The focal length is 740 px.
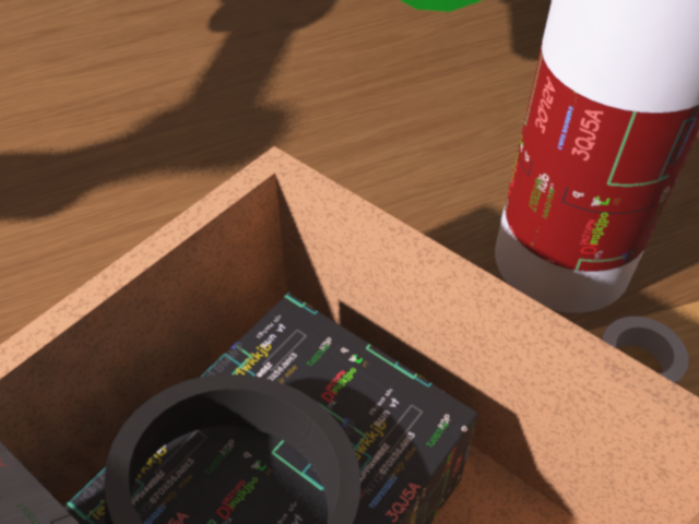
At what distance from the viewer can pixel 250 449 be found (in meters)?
0.314

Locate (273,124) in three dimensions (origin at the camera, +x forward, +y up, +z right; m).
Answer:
(0.572, 0.106, -0.058)

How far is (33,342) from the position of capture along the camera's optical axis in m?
0.296

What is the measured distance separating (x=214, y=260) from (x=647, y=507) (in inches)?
8.88

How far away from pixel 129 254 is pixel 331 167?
0.240m

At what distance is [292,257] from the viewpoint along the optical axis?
0.402 metres

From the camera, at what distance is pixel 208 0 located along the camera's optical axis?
687 mm

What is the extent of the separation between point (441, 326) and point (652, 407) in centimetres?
10.0

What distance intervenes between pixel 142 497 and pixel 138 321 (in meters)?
0.077

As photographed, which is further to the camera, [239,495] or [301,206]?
[301,206]

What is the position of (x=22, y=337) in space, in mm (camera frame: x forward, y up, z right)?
(297, -30, -130)

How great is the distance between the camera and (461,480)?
15.01 inches

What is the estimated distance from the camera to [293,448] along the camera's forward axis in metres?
0.314

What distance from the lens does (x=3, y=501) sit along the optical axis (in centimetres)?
22.6

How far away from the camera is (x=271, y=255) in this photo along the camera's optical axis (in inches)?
15.65

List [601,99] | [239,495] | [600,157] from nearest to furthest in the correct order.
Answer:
[239,495] < [601,99] < [600,157]

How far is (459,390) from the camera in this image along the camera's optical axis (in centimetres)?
36.9

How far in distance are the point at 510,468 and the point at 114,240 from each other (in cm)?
29.1

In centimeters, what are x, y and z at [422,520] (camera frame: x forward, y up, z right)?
(33.9, -11.8, 3.3)

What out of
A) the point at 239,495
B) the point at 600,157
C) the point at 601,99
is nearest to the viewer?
the point at 239,495

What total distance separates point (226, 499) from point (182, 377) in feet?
0.339

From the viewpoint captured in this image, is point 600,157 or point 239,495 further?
point 600,157
